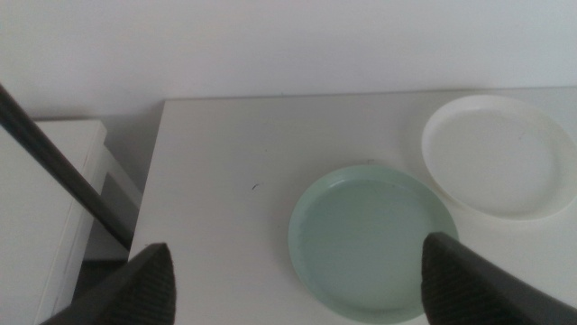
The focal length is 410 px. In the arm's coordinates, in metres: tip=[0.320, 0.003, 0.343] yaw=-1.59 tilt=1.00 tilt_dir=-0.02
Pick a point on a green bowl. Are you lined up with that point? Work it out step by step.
Green bowl: pixel (374, 244)
Where the gripper would land if lowered straight down: below the picture
Gap right in the picture ≈ 0.090 m
Gap up in the picture ≈ 0.153 m
Picture right, in the arm's axes = (cos(yaw), sin(yaw)) = (cos(-1.59), sin(-1.59)) = (-0.019, -1.000)
Picture up, in the arm's axes = (-sin(yaw), cos(yaw)) = (1.000, -0.019)
Move = gap right × picture right + gap up × picture up = 0.090 × (-0.019, -1.000) + 0.153 × (1.000, -0.019) = (0.151, -0.093) m
New position = tip + move = (0.320, 0.003) + (0.151, -0.093) = (0.471, -0.090) m
Length of the move = √(0.151² + (-0.093)²) = 0.177 m
Lined up (within 0.02 m)? 0.177 ≥ 0.02, so no
